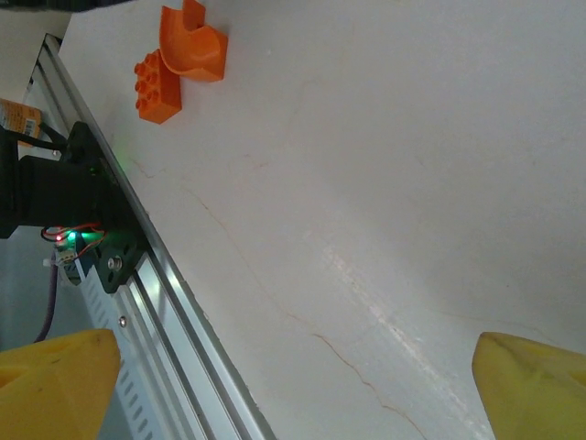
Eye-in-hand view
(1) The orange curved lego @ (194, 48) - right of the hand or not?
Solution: nope
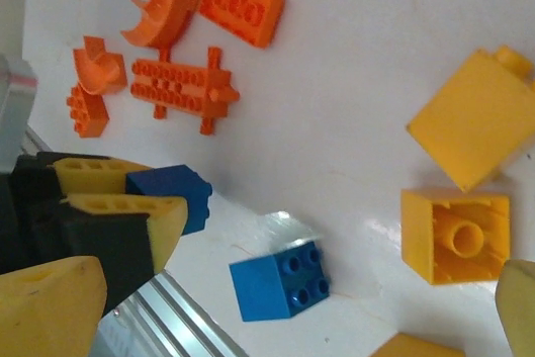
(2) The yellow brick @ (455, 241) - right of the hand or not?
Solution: yep
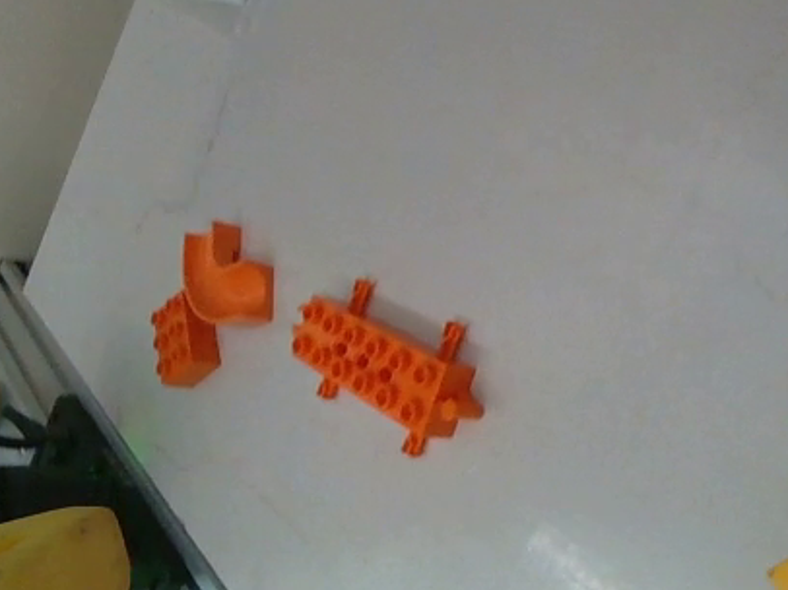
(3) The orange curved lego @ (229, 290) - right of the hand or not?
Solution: nope
